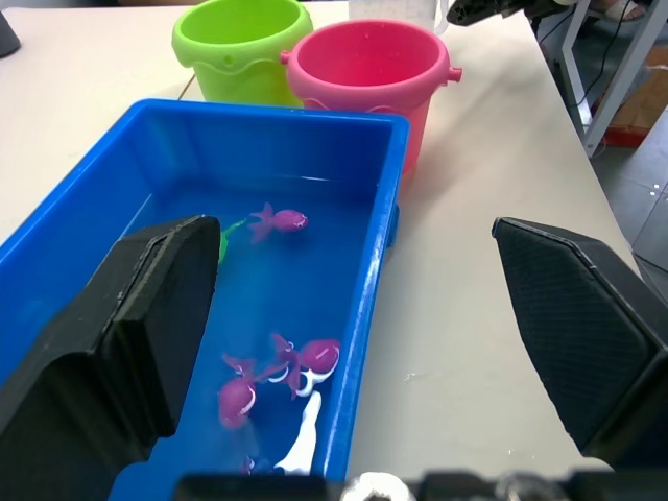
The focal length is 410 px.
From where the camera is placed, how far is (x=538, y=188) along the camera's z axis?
1.054 ft

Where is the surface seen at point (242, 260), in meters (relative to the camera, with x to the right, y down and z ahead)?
(-0.060, 0.008, 0.276)

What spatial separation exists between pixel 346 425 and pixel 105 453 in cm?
9.9

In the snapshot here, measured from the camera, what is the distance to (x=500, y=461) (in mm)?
198

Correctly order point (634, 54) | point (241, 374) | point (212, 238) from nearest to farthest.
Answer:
point (212, 238), point (241, 374), point (634, 54)

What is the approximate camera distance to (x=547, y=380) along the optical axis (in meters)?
0.079

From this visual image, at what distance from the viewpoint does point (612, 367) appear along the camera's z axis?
62mm

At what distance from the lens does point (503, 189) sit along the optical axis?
0.322m

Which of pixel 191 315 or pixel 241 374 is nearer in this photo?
pixel 191 315

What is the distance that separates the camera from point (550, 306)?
7.8 cm

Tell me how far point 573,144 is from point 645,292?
344 mm

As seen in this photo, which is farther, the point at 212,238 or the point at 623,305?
the point at 212,238

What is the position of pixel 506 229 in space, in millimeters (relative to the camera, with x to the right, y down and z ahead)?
(40, -5, 95)

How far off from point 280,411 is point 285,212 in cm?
13.9

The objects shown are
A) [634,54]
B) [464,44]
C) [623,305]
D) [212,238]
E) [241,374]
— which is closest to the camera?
[623,305]

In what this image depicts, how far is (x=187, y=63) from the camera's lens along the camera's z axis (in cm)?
32.7

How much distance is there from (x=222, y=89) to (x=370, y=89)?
0.445ft

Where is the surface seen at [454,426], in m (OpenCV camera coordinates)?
(0.063, 0.091, 0.210)

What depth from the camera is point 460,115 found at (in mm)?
388

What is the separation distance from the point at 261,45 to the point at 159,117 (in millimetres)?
93

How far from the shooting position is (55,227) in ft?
0.754

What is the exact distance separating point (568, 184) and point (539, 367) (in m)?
0.291

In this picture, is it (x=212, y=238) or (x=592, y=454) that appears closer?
(x=592, y=454)
